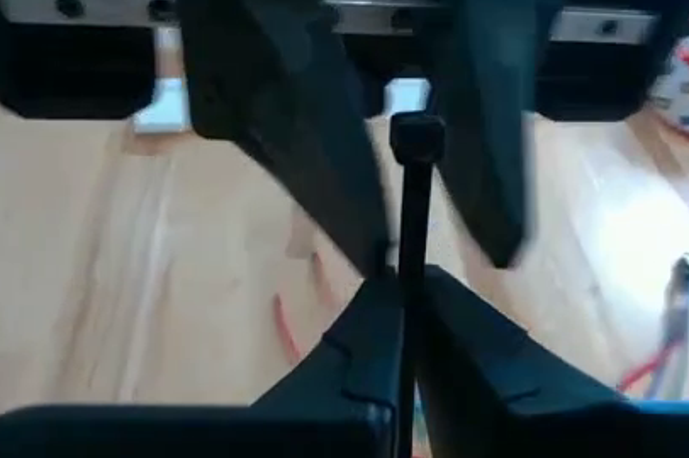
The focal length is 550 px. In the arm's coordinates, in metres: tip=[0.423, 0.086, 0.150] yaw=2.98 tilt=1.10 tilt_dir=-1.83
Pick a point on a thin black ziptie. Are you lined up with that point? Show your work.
Thin black ziptie: at (411, 189)
Going straight down, the gripper lands: below the image
Error right in the image ≈ -0.008 m
Error up in the image ≈ 0.009 m
Image right, in the arm's axes = (cos(yaw), sin(yaw)) = (cos(2.98), sin(2.98)) = (-0.987, 0.161)
Image up, in the arm's axes = (-sin(yaw), cos(yaw)) = (-0.161, -0.987)
Move = error right × image right + error up × image up = -0.008 × (-0.987, 0.161) + 0.009 × (-0.161, -0.987) = (0.006, -0.010) m
Target = tip + move = (0.423, 0.086) + (0.006, -0.010) = (0.429, 0.076) m
Length of the move = √(0.006² + (-0.010)²) = 0.012 m
Lined up (within 0.02 m)? 0.012 < 0.02, so yes
